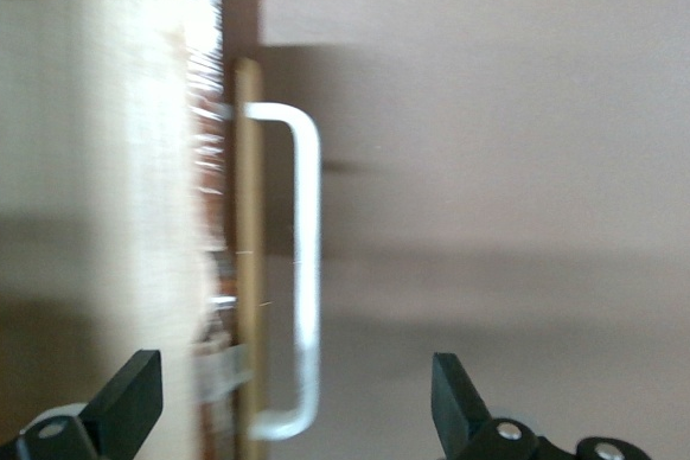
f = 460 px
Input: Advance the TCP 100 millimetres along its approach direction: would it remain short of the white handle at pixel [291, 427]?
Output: Nope
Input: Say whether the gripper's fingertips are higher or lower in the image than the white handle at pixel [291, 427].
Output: Higher
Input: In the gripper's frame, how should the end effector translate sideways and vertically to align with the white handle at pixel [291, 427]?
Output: 8 millimetres left / 63 millimetres down
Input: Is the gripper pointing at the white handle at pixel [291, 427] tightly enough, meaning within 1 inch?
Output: Nope
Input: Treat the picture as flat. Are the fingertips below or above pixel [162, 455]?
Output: Above
